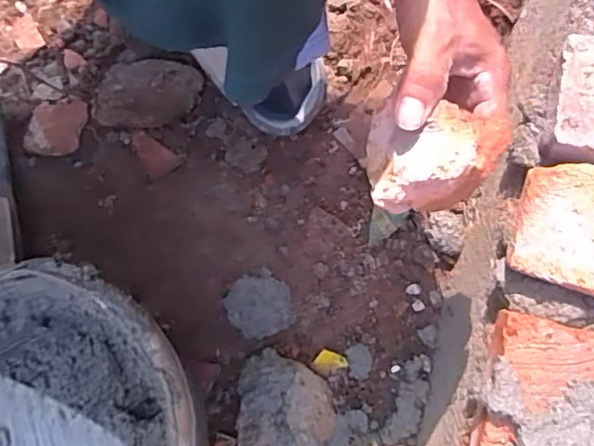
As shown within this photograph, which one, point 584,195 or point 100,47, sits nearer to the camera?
point 584,195

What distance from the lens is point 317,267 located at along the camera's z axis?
580mm

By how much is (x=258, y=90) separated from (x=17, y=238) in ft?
1.365

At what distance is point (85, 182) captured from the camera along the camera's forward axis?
24.60 inches

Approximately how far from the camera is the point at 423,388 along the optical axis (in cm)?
50.7

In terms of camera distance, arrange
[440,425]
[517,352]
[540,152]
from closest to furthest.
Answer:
[517,352] < [540,152] < [440,425]

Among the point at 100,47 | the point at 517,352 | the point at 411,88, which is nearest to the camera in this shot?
the point at 411,88

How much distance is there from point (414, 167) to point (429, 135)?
1.8 centimetres

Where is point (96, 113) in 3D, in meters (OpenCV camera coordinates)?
(-0.211, -0.118, 0.622)

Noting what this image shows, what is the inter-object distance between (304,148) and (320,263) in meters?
0.120

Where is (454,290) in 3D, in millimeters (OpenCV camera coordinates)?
(150, 63, 529)

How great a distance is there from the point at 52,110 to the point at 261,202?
0.260 metres

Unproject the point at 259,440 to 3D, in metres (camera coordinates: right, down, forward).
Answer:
(-0.031, 0.193, 0.526)

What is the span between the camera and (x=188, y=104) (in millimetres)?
600

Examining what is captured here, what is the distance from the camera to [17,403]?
1.015ft

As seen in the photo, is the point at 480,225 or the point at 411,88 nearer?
the point at 411,88

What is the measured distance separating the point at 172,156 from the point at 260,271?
151 mm

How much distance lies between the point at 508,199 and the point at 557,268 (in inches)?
4.00

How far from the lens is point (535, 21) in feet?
1.668

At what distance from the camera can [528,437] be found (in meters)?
0.336

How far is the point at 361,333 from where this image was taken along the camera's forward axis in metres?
0.562

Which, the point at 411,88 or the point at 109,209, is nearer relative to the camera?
the point at 411,88

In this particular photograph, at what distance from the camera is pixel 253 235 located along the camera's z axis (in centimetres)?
59.2
